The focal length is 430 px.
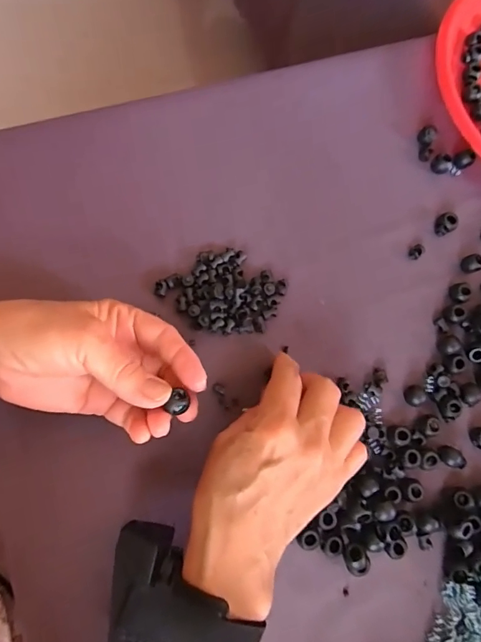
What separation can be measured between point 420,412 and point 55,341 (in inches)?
9.93

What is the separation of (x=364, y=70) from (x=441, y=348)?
0.796 ft

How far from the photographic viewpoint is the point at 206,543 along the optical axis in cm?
22.0

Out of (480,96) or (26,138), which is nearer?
(26,138)

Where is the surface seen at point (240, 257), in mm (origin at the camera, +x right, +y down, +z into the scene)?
(0, -47, 317)

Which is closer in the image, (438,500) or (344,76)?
(438,500)

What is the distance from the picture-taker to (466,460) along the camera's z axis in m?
0.31

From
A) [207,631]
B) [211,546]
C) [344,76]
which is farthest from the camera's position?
[344,76]

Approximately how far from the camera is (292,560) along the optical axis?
287 mm

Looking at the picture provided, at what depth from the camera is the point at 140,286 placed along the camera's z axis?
12.20 inches

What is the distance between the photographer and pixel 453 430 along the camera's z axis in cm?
31.4

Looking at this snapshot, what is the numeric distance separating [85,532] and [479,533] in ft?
0.88

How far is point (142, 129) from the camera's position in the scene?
0.35 meters

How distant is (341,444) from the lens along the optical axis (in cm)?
25.0

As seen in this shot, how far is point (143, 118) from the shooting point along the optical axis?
346 millimetres

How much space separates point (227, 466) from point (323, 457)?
0.05 meters

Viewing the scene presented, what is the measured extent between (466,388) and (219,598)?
223mm

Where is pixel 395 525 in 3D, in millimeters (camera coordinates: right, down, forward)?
(101, 132, 277)

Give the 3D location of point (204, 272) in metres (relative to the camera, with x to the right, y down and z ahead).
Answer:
(-0.027, -0.036, 0.313)

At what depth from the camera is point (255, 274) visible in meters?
0.32

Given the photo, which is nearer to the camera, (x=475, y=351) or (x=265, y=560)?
(x=265, y=560)

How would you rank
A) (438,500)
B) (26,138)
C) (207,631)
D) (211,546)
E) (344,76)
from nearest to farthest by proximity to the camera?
(207,631), (211,546), (438,500), (26,138), (344,76)

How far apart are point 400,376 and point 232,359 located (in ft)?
0.42
